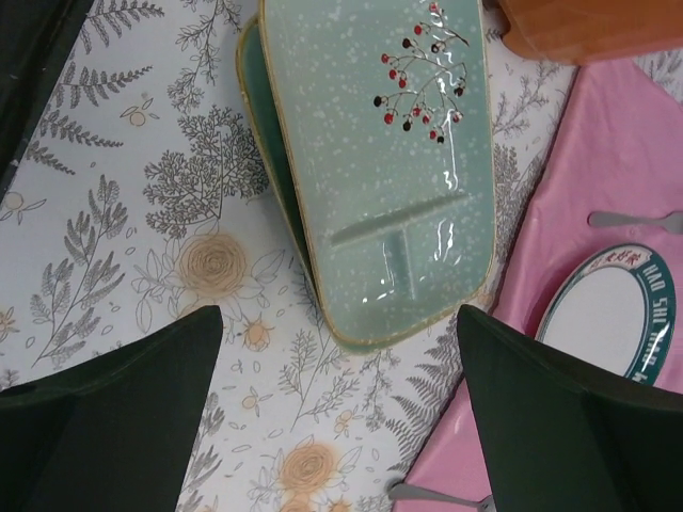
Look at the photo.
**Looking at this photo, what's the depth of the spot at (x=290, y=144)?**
~21.6 centimeters

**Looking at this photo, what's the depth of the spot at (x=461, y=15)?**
~24.0 centimeters

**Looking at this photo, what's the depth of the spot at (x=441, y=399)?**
~35.2 centimeters

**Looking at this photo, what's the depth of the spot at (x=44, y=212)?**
~21.4 centimeters

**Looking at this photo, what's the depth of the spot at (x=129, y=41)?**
~21.3 centimeters

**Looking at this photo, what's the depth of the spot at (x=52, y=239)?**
~21.8 centimeters

